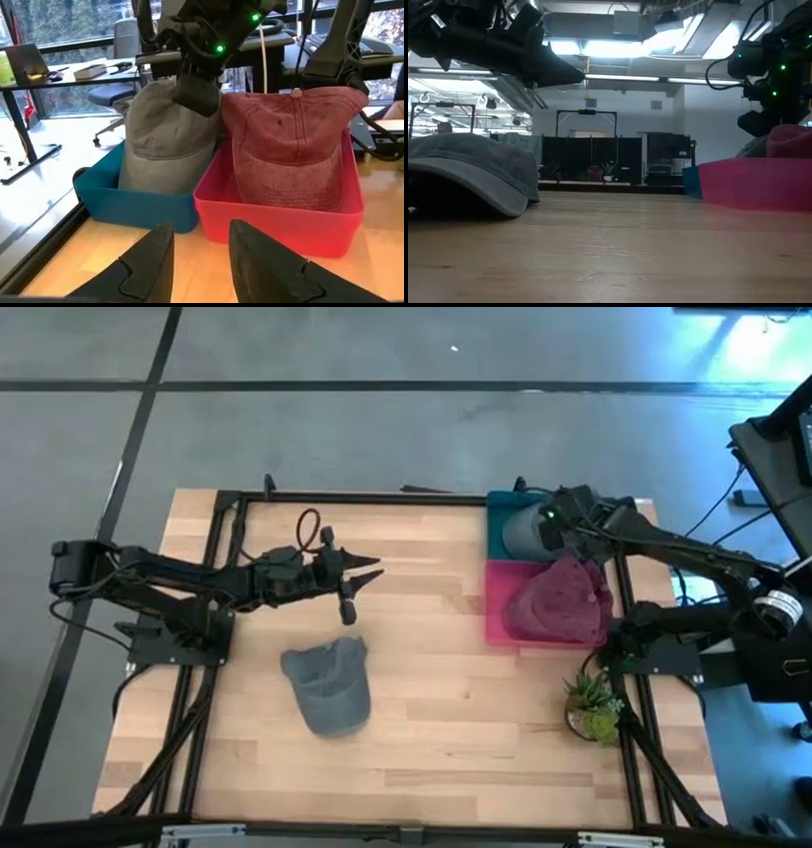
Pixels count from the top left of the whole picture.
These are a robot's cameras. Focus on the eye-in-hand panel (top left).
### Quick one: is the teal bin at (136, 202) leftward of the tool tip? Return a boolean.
True

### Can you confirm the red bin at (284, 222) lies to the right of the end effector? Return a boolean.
True

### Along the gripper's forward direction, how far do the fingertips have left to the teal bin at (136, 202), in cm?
30.1

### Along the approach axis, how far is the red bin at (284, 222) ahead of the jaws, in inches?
8.6

